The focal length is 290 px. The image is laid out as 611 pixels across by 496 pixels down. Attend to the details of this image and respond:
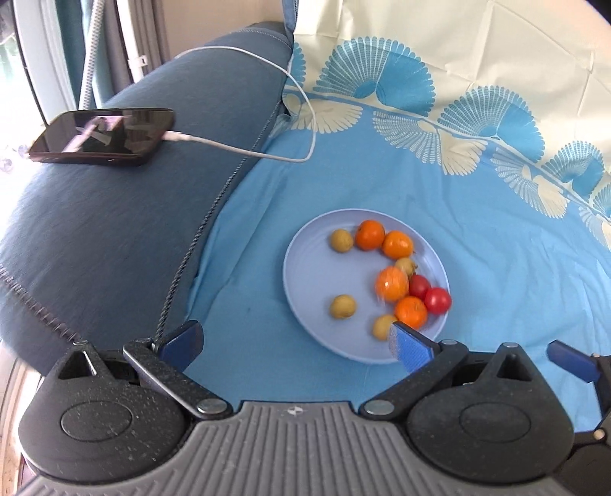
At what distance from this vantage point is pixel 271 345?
267mm

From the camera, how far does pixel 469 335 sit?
28.4cm

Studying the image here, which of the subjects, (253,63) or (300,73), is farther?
(300,73)

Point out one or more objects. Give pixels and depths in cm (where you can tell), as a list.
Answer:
- white charging cable (270, 156)
- pale blue plate (314, 281): 30.5 cm
- phone (102, 137): 18.9 cm
- dark blue cushion (114, 229): 18.0 cm

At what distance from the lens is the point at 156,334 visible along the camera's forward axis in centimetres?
21.9

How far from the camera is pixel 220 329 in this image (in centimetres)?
27.2

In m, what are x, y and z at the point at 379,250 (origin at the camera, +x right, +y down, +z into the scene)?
(0.099, -0.006, 0.337)

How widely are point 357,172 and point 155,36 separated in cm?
75.6

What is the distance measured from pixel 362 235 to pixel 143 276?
0.773 feet

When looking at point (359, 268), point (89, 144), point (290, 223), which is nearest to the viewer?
point (89, 144)

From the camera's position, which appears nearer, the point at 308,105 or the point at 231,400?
the point at 231,400

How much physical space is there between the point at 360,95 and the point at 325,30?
0.523 feet

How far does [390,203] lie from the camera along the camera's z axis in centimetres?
38.5

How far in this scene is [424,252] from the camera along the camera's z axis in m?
0.327

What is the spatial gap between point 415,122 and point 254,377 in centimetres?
55.2

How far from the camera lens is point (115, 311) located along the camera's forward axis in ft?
0.573

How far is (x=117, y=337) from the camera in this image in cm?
17.4

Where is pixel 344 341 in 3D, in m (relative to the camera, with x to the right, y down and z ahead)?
(0.046, 0.085, 0.268)
